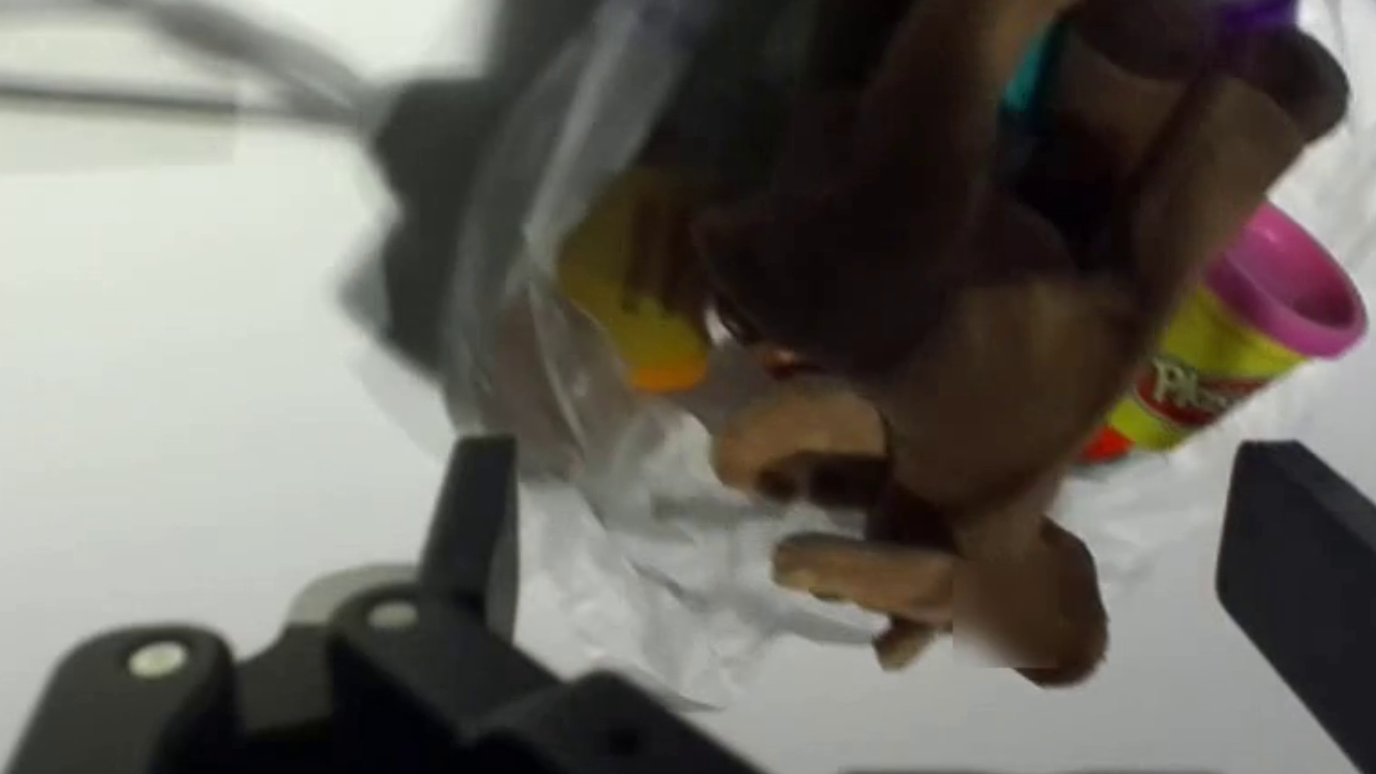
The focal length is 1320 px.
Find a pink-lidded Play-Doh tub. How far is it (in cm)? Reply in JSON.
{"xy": [1274, 310], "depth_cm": 31.0}
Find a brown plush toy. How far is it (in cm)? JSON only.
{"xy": [969, 292], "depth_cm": 24.9}
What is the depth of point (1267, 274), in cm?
33.0
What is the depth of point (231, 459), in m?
0.401
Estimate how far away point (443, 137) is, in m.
0.353
